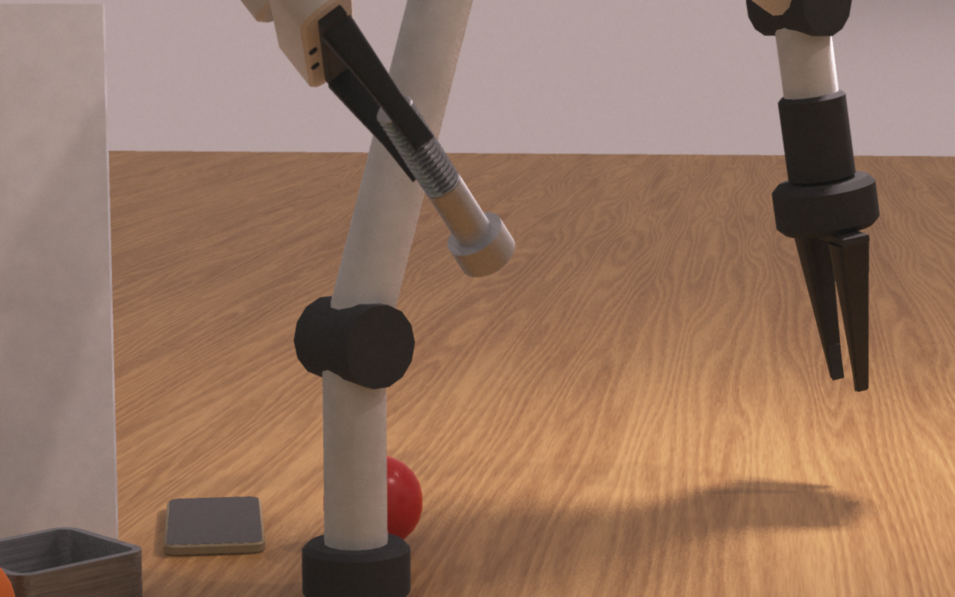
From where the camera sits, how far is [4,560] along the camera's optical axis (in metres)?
1.35

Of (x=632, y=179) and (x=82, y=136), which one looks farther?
(x=632, y=179)

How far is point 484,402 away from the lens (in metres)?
2.01

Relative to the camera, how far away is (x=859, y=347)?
1.57 metres

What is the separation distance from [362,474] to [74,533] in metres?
0.21

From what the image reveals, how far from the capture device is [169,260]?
3.20 m

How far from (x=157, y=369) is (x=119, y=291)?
25.80 inches

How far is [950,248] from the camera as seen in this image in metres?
3.33

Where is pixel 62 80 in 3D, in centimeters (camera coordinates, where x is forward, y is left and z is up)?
(142.1, 28.1, 14.8)

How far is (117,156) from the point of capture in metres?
5.61

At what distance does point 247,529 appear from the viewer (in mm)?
1477

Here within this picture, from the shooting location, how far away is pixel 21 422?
56.47 inches

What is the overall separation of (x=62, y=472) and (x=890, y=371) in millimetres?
1022

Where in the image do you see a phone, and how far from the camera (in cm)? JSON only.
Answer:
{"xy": [214, 526], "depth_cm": 148.6}

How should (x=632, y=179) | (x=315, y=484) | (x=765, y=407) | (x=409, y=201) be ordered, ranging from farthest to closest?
(x=632, y=179) → (x=765, y=407) → (x=315, y=484) → (x=409, y=201)

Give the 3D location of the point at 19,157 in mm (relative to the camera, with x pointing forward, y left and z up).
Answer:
(1413, 308, 95)

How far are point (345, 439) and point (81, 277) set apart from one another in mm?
258

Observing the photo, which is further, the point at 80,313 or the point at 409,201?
the point at 80,313
